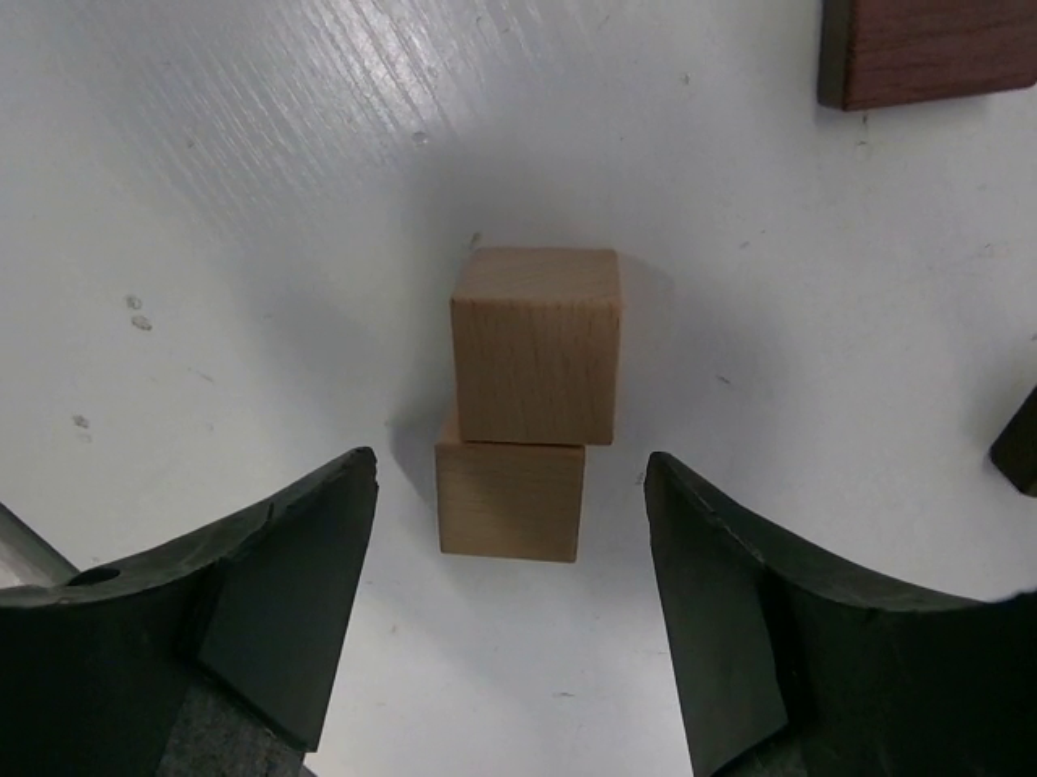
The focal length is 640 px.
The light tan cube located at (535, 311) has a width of 0.029m.
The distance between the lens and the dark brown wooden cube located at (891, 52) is 0.099m.
